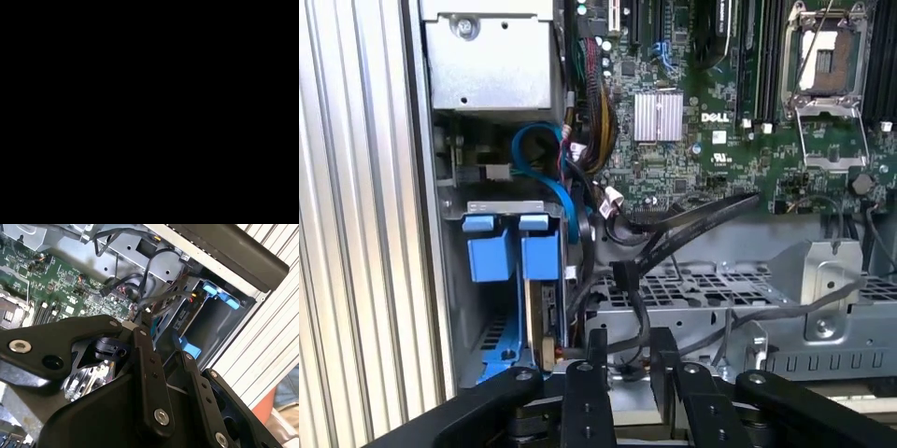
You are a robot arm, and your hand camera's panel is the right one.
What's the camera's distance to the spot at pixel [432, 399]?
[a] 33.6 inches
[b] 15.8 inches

b

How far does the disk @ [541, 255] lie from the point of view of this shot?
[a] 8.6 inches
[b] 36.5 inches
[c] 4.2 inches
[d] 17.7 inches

a

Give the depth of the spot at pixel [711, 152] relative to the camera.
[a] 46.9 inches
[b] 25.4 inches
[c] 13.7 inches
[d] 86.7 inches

c

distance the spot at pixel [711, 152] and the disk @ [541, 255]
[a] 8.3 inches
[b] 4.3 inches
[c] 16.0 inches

a

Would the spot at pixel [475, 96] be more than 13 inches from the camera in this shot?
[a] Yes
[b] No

b

